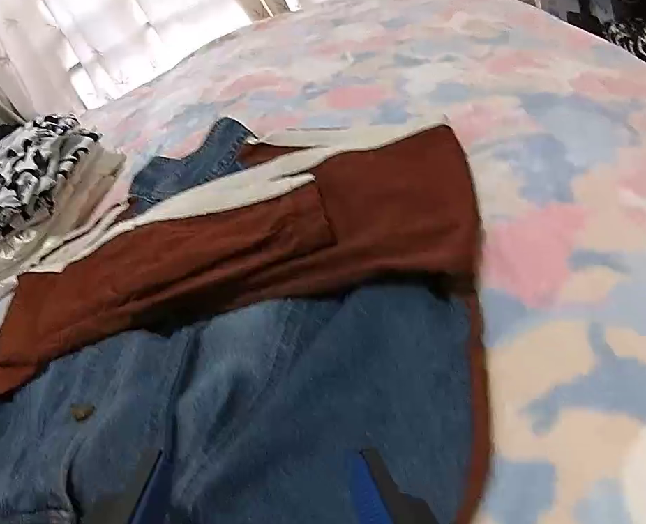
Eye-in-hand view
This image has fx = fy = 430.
Which has more distance from the camera: the point at 44,199 or the point at 240,352? Answer in a sentence. Of the point at 240,352 and the point at 44,199, the one with the larger depth is the point at 44,199.
How much deeper does the point at 466,245 sit in the image than the point at 268,515? Answer in a sentence. Along the viewing axis, the point at 466,245 lies beyond the point at 268,515 by 101 mm.
Find the real distance, not the image one, between the point at 466,245 and the point at 440,81. Answer in a sentence. The real-world distance between the point at 466,245 and the point at 440,81 is approximately 360 mm.
depth check: the point at 305,356 vs the point at 440,127, which is farther
Answer in a sentence. Measured from the camera, the farther of the point at 305,356 and the point at 440,127 is the point at 440,127.
Camera distance of the point at 440,81? Answer in a sentence. Seen from the camera, the point at 440,81 lies at a depth of 531 mm.
Estimate, in the real 3D scene, the distance from the point at 240,352 to the point at 44,199. Answer in a sentence. Measured in 3D, the distance from the point at 240,352 to the point at 44,199 is 445 mm.
